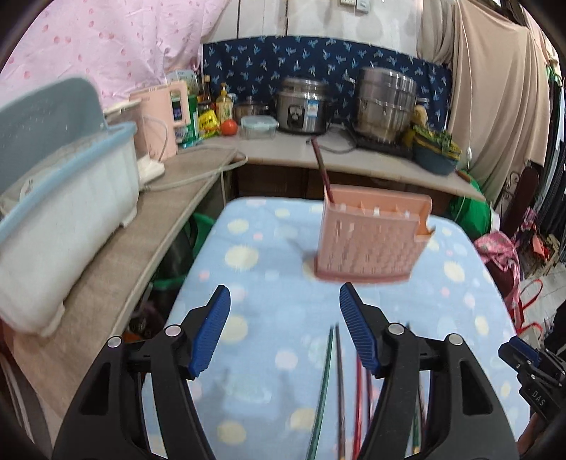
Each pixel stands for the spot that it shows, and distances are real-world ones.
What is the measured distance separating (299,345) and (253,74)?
4.167 feet

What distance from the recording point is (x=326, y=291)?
1.131ft

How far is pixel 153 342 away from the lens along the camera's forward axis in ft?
0.206

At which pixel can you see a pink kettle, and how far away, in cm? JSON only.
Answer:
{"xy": [159, 120], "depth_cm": 51.4}

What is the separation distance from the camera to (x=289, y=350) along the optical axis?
0.871ft

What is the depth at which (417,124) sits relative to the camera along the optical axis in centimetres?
82.3

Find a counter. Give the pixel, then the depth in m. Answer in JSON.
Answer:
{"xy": [117, 283], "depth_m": 0.247}

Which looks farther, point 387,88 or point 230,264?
point 387,88

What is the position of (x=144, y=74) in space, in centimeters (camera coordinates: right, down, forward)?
(-53.2, -59.1, 54.3)

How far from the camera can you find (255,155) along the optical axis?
704 millimetres

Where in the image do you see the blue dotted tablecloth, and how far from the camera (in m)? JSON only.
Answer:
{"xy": [247, 255], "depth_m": 0.404}

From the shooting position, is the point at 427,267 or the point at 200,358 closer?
the point at 200,358

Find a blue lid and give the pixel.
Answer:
[50,118]

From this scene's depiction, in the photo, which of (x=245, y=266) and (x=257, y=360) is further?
(x=245, y=266)

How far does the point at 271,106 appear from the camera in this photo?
1.074m

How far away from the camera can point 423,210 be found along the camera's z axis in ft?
1.057

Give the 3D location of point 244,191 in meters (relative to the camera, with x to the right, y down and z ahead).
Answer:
(-0.166, -0.161, 0.897)

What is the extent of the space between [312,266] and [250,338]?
171 millimetres

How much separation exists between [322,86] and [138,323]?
1115mm

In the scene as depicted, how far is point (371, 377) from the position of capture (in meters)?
0.228

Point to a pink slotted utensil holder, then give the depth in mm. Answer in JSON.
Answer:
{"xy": [371, 243], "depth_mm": 303}

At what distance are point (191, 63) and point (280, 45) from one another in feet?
1.637
